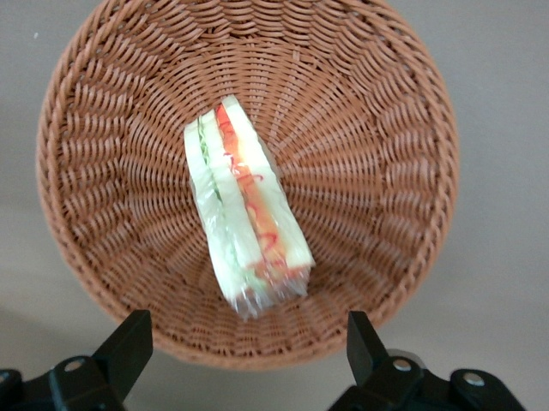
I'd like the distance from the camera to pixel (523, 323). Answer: 0.302 m
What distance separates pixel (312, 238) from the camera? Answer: 0.280 m
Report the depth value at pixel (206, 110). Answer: 0.266 m
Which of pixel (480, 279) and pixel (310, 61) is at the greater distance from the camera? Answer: Pixel (480, 279)
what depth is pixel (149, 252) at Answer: 0.290 m
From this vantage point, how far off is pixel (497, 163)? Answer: 0.273 m
